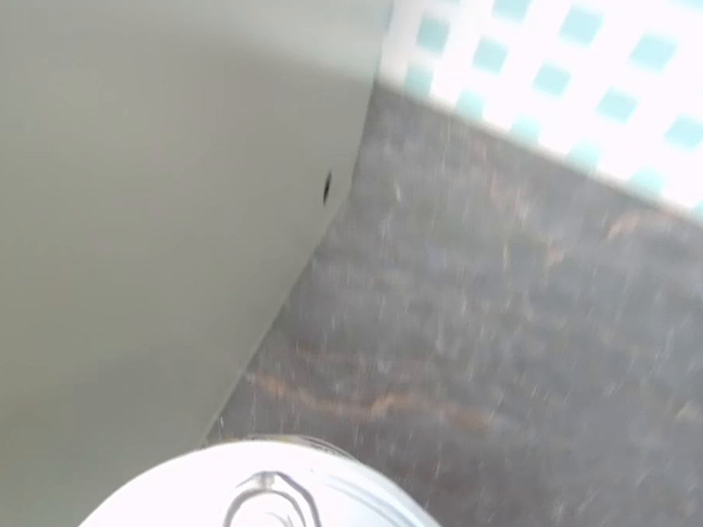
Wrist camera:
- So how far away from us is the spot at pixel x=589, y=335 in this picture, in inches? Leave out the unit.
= 17.3
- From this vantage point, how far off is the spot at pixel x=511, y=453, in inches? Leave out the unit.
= 14.7
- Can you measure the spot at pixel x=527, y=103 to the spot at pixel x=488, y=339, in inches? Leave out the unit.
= 10.3
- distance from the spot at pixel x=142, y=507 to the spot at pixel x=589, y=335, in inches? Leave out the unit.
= 16.4
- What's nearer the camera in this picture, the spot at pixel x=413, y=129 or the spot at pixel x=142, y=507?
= spot at pixel x=142, y=507
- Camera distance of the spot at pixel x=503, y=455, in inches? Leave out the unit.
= 14.6
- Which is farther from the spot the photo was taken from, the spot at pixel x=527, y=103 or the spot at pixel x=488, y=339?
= spot at pixel x=527, y=103
